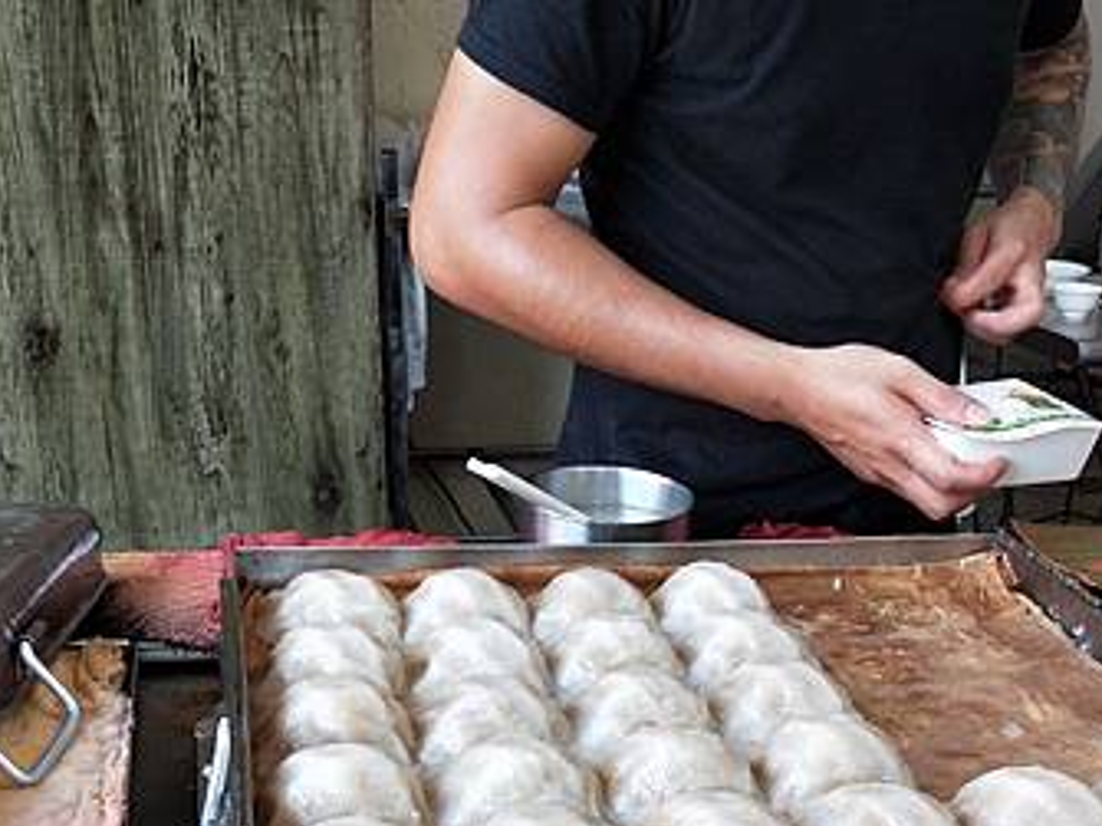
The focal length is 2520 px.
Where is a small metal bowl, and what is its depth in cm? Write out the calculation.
Pixel: (606, 508)
Opposite edges: (511, 508), (689, 508)
Size in pixels = 689 − 511 = 178 px
True size ≈ 12.7 cm
Distance = focal length × true size / size in pixels = 2520 × 12.7 / 178 = 179.8 cm
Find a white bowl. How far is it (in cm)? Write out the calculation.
Pixel: (1024, 436)
Opposite edges: (932, 422), (1093, 445)
Size in pixels = √((1093 − 932)² + (445 − 422)²) = 163 px
True size ≈ 10.6 cm
Distance = focal length × true size / size in pixels = 2520 × 10.6 / 163 = 163.9 cm
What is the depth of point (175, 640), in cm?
166.9
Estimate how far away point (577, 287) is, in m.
1.844
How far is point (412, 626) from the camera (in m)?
1.515
